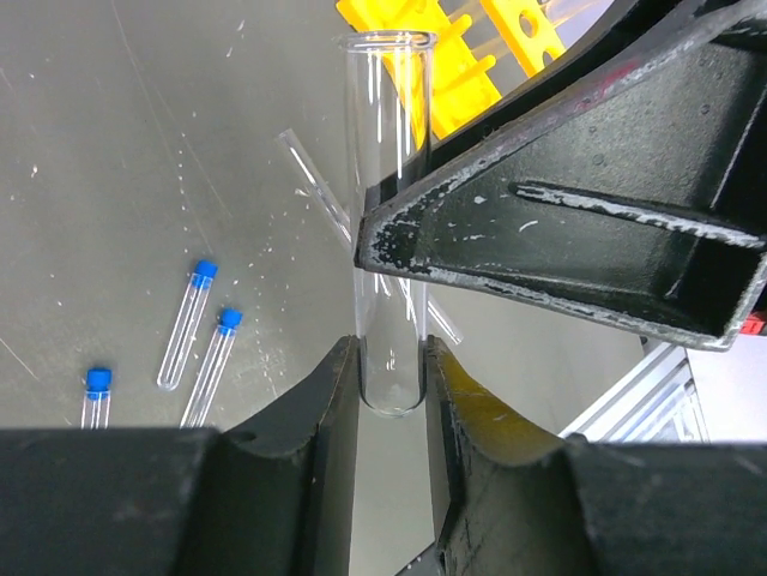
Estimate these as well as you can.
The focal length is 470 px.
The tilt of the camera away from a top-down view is 29°.
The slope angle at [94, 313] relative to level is 0°.
